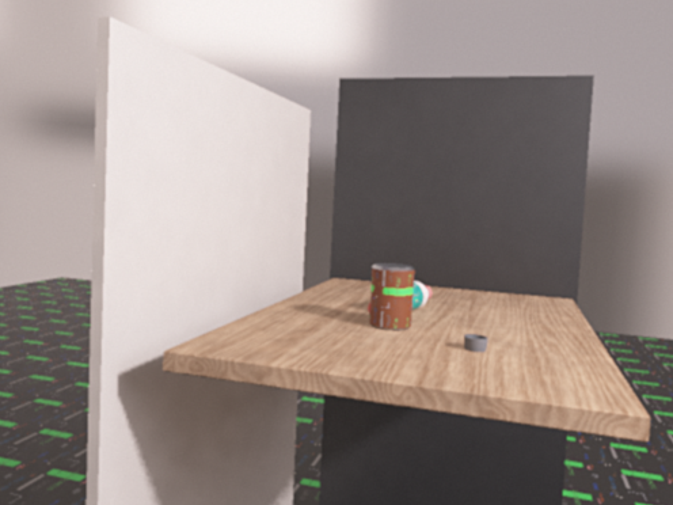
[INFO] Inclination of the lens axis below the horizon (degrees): 5 degrees
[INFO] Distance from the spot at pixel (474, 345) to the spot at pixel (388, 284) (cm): 18.6 cm
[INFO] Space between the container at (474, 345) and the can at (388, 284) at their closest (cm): 12.8 cm
